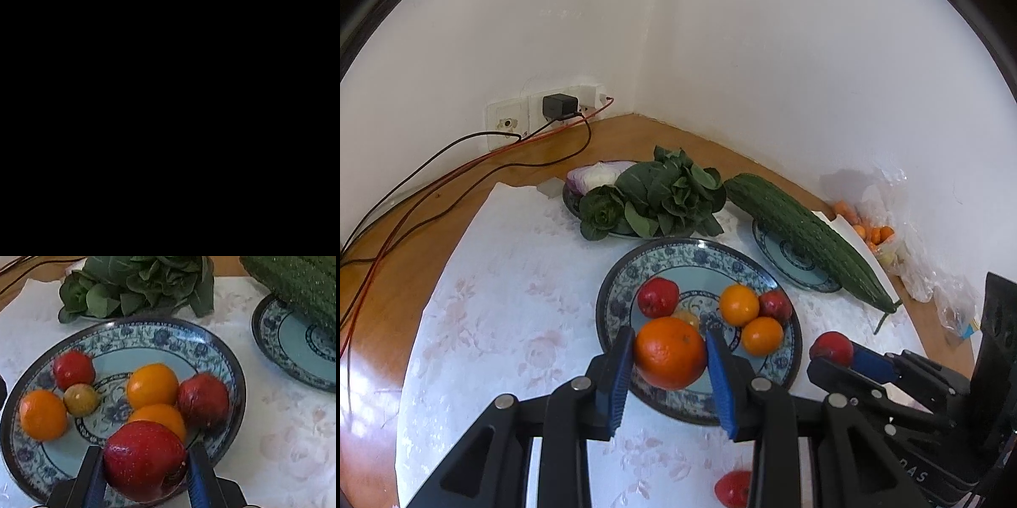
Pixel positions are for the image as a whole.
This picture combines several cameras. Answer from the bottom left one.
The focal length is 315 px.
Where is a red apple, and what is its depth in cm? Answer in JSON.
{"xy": [144, 460], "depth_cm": 10.5}
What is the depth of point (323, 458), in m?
0.163
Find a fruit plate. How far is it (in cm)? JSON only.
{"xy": [126, 337], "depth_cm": 27.2}
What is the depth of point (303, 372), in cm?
20.8
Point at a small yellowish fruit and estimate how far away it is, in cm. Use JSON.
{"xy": [81, 399], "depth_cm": 21.0}
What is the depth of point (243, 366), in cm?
23.1
